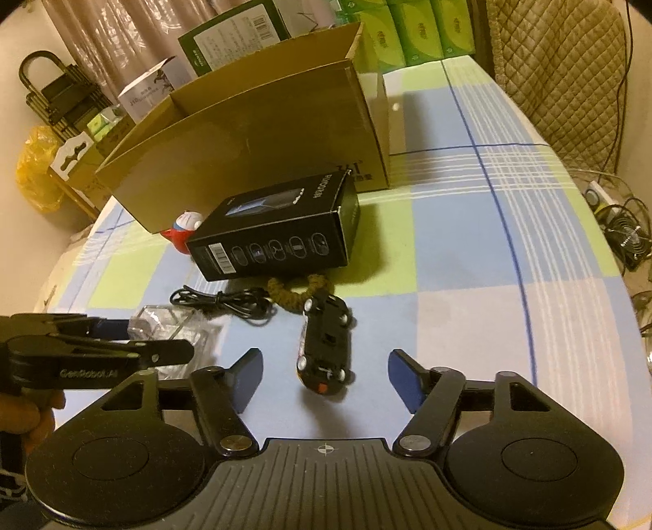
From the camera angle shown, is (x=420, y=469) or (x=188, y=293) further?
(x=188, y=293)

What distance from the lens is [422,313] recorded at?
0.630 feet

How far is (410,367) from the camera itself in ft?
0.348

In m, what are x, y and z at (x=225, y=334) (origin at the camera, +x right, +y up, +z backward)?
(-0.081, -0.042, -0.236)

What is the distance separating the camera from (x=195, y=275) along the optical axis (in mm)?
292

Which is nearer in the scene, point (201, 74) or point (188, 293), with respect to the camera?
point (188, 293)

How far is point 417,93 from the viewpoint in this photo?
14.40 inches

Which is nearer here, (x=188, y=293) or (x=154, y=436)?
(x=154, y=436)

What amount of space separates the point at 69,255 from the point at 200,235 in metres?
1.624

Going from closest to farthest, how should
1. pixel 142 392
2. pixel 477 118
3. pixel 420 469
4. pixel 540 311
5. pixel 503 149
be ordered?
pixel 420 469
pixel 142 392
pixel 540 311
pixel 503 149
pixel 477 118

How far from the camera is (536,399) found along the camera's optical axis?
66 millimetres

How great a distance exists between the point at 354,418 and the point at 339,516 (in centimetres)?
13.6

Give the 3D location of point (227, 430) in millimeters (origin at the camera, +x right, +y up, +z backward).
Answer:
(-22, -34, -61)

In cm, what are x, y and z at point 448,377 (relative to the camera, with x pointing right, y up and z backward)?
(3.8, -2.9, -8.6)

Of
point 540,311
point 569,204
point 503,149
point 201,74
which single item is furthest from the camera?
point 201,74

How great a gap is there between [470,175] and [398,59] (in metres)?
0.345

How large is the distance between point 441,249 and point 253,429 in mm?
184

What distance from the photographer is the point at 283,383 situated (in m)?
0.196

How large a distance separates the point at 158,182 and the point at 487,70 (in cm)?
66.6

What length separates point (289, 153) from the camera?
0.246m

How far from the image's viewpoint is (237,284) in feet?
0.863

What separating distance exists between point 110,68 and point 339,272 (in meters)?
2.116

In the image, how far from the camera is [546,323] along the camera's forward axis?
0.508ft
